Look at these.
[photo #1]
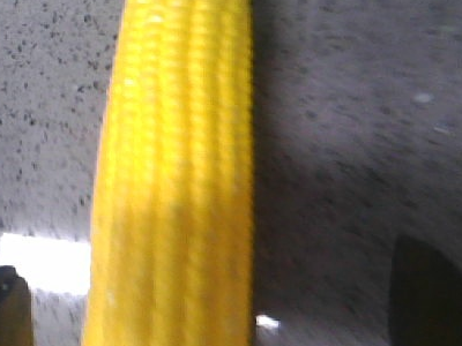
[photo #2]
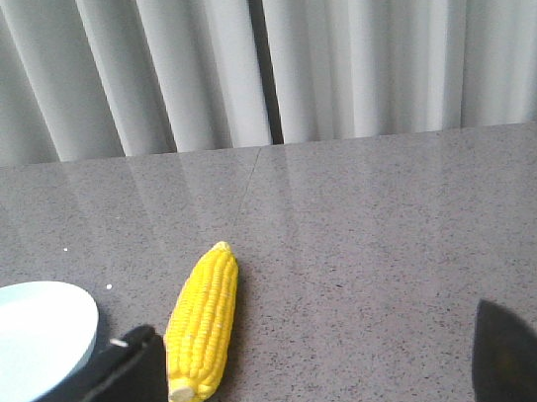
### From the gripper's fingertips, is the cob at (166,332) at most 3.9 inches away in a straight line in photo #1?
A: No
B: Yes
B

